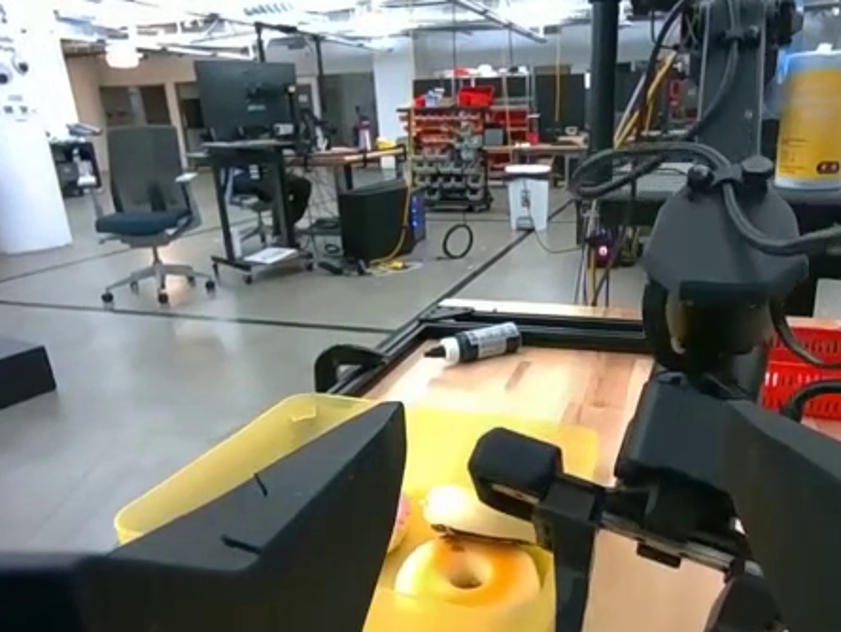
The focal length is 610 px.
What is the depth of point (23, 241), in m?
5.071
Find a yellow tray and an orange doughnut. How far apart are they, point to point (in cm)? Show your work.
Yellow tray: pixel (412, 623), depth ≈ 31.6 cm
Orange doughnut: pixel (479, 574), depth ≈ 34.9 cm
Difference across the image ≈ 3.5 cm
Depth difference = 34.9 − 31.6 = 3.3 cm
Straight-line distance = √(difference across the image² + depth difference²) = √(3.5² + 3.3²) = 4.8 cm
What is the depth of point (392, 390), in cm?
65.1
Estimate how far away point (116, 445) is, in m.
2.263
